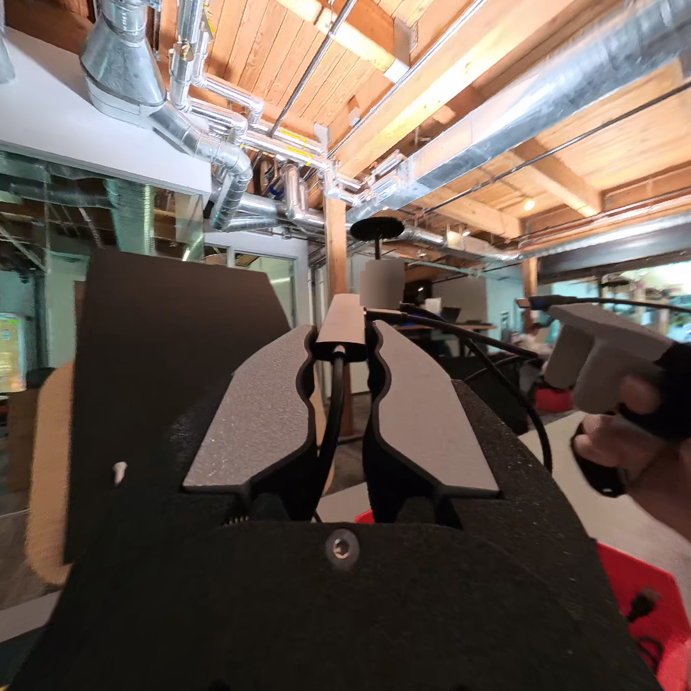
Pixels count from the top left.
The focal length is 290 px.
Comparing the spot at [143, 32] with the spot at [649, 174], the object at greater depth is the spot at [649, 174].
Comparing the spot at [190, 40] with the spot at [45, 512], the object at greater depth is the spot at [190, 40].
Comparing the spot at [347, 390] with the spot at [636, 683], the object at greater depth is the spot at [347, 390].
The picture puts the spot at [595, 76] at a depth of 5.6 ft.
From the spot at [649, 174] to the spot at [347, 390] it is 17.9 ft.
